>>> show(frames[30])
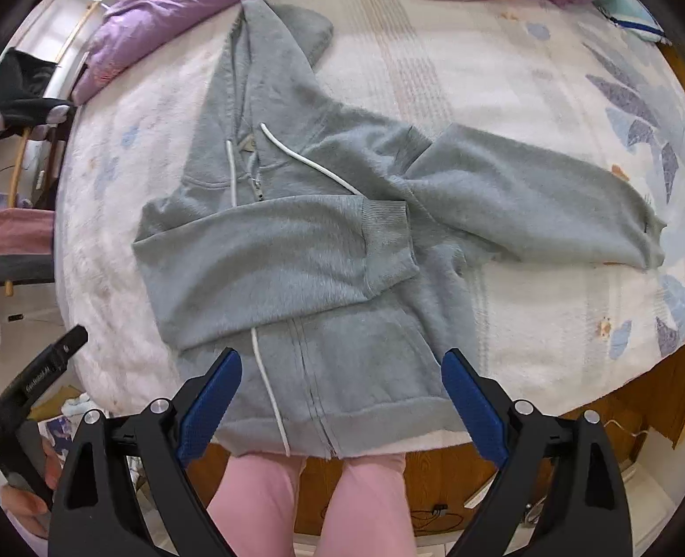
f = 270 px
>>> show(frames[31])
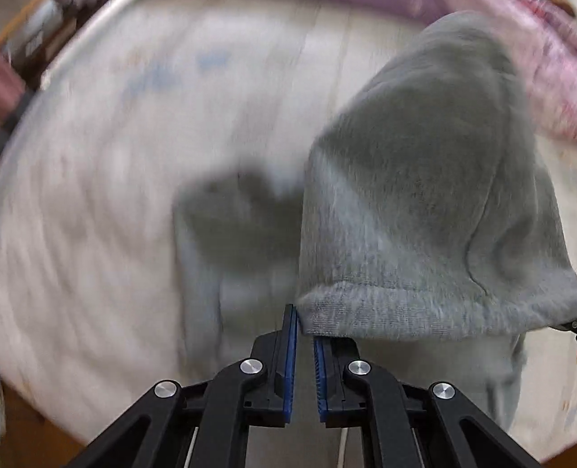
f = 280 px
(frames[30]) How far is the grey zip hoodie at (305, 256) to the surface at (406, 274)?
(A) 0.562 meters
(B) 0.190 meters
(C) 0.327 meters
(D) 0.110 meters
D
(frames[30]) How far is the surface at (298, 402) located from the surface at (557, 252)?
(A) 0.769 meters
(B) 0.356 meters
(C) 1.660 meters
B
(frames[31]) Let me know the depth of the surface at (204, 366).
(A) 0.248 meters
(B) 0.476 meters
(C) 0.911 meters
A
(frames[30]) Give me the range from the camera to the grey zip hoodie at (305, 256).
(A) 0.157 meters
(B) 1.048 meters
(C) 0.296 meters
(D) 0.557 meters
C
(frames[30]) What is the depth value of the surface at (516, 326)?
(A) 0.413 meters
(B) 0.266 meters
B
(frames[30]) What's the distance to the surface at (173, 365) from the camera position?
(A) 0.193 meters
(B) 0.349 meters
B
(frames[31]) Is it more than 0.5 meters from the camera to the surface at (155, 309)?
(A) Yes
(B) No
B
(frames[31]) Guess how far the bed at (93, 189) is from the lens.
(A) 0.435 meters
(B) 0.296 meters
B
